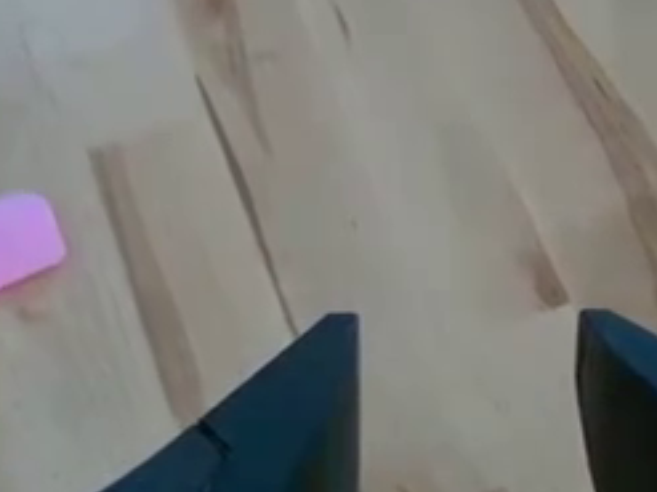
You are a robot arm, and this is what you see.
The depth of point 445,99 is 30.1 centimeters.
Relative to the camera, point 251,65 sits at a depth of 30.9 centimeters.
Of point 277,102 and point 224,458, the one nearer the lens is point 224,458.
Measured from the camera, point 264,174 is 29.7 centimeters away.
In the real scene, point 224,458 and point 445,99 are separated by 24.6 centimeters, point to point.
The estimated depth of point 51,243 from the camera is 29.3 centimeters.
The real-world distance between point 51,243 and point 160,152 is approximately 4.6 centimeters.
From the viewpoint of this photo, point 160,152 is 30.2 centimeters away.
